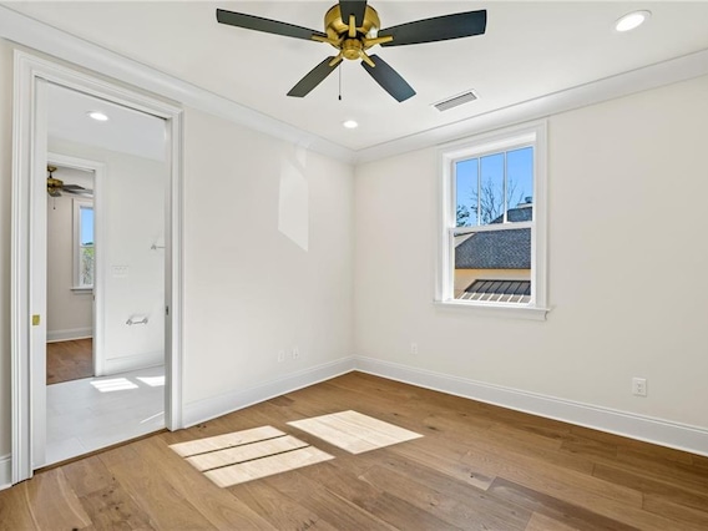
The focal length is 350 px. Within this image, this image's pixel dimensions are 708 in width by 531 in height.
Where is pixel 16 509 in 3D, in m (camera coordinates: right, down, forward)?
(-1.79, 1.30, 1.87)

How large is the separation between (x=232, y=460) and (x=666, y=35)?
12.7 feet

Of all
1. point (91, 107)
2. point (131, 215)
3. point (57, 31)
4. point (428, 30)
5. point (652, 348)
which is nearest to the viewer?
point (428, 30)

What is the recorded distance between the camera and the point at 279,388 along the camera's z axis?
353 centimetres

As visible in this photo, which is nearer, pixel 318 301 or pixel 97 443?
pixel 97 443

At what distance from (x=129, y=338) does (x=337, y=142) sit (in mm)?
3515

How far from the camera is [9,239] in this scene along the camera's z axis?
2090 mm

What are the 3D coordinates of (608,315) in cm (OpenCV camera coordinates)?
(199, 39, 270)

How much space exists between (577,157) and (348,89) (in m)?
1.96

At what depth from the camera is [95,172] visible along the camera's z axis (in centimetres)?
422

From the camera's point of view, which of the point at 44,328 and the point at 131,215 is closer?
the point at 44,328

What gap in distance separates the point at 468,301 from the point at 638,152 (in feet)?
6.02

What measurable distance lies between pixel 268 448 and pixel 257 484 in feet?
1.34

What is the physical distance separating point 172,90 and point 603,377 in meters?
4.03

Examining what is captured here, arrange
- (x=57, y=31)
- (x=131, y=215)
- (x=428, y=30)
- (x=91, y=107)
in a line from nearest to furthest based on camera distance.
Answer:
(x=428, y=30), (x=57, y=31), (x=91, y=107), (x=131, y=215)

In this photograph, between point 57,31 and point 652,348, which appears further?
point 652,348

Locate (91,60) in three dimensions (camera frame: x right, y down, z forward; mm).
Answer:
(-1733, -1355, 2319)

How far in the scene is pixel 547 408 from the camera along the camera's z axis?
117 inches

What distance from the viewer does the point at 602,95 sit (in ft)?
8.82

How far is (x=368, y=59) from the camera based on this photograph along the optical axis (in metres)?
1.92

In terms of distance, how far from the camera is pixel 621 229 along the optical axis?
265cm

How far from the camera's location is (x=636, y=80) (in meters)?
2.53

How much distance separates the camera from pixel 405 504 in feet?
6.26
